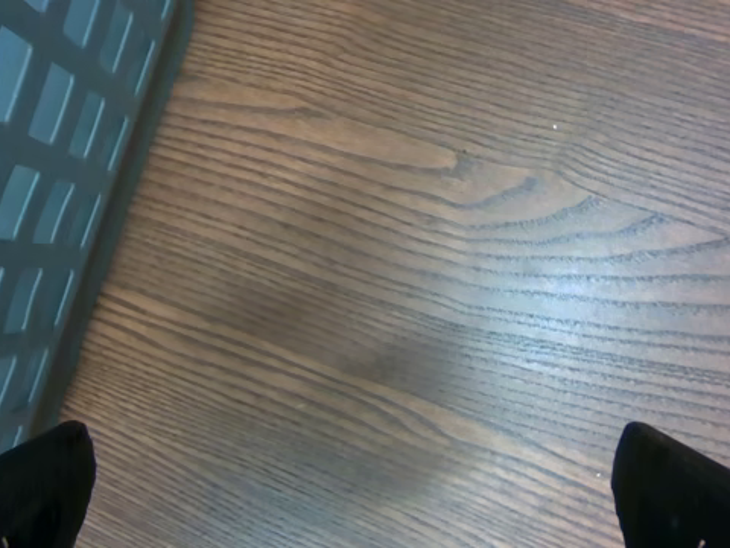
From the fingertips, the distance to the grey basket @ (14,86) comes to 143 millimeters.
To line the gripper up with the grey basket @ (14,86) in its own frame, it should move 99 millimeters to the left and 59 millimeters up.
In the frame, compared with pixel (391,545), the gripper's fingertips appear higher.
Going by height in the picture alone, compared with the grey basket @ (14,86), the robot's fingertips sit lower.
